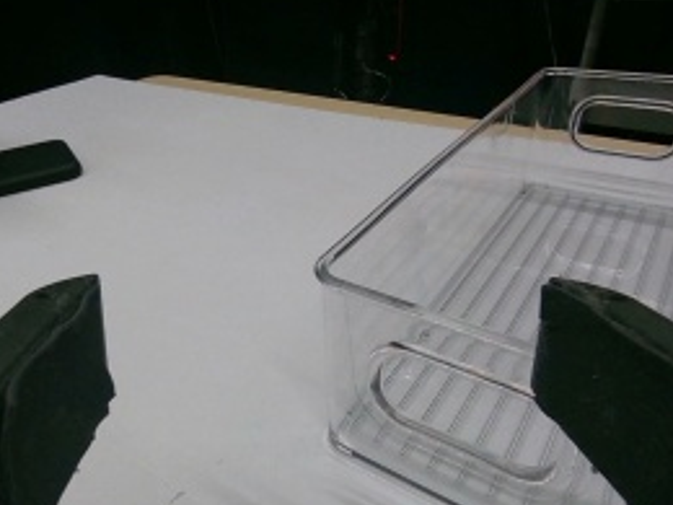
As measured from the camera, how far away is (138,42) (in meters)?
1.52

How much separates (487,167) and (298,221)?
0.12 meters

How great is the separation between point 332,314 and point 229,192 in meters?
0.24

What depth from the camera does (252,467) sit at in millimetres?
190

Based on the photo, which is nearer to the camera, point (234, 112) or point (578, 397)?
point (578, 397)

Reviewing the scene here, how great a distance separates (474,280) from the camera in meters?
0.29

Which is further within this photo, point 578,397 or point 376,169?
point 376,169

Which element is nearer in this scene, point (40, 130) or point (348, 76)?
point (40, 130)

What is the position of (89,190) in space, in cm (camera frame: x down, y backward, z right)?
(-4.5, -38.9, -17.8)

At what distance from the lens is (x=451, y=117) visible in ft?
1.90

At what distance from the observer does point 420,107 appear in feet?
7.08

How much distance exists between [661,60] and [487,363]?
1.83 meters

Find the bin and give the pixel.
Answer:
(550, 273)

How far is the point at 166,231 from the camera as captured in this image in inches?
13.23

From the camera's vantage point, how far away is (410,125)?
49.2cm

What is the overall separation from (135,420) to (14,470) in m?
0.16

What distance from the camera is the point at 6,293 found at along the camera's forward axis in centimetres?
27.9

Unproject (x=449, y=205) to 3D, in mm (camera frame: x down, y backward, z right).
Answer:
(-20, -250, 47)
